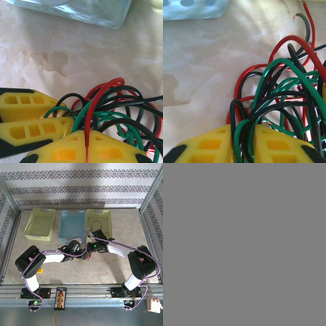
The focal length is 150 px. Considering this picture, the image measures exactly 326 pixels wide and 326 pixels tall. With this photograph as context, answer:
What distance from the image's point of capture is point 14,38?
0.209 meters

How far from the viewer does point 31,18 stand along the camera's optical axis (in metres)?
0.193

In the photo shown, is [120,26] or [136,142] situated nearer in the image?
[136,142]

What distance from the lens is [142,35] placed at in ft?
0.423

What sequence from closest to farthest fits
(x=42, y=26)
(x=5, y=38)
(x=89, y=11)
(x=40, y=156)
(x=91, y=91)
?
(x=40, y=156), (x=89, y=11), (x=91, y=91), (x=42, y=26), (x=5, y=38)

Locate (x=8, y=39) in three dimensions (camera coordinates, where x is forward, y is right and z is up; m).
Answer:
(0.215, -0.105, 0.060)

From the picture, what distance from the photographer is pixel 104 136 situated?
0.080 meters

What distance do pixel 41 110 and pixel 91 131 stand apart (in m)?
0.063

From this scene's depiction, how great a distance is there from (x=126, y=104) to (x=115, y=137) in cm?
4.4

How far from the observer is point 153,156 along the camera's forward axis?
0.123m

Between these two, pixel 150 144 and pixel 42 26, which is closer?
pixel 150 144

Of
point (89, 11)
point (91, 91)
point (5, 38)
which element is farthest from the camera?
point (5, 38)

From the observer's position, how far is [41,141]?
0.101 meters

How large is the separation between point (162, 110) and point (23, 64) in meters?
0.173

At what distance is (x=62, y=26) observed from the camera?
0.170 meters

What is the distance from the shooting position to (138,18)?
0.130 m

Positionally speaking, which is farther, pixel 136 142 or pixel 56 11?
pixel 56 11

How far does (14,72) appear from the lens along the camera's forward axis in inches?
8.22

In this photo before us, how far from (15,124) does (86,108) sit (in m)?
0.051

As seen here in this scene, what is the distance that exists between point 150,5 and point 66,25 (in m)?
0.088

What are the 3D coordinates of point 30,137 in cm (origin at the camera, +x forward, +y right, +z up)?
(10.1, -3.5, -3.8)

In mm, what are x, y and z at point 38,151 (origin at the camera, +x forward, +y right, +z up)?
(66, -19, -32)
